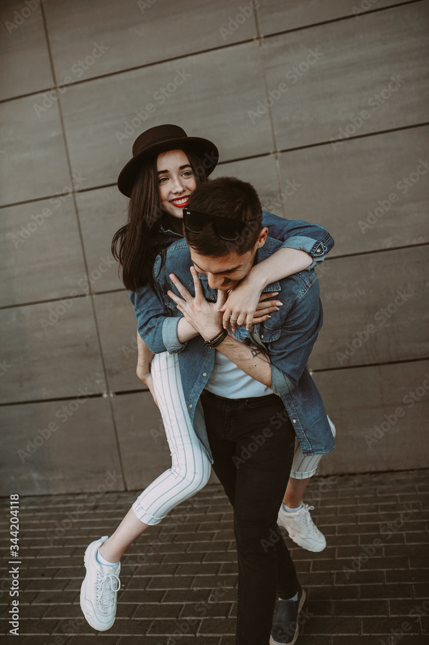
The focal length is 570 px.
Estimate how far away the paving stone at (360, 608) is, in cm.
261.7
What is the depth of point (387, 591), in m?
2.717
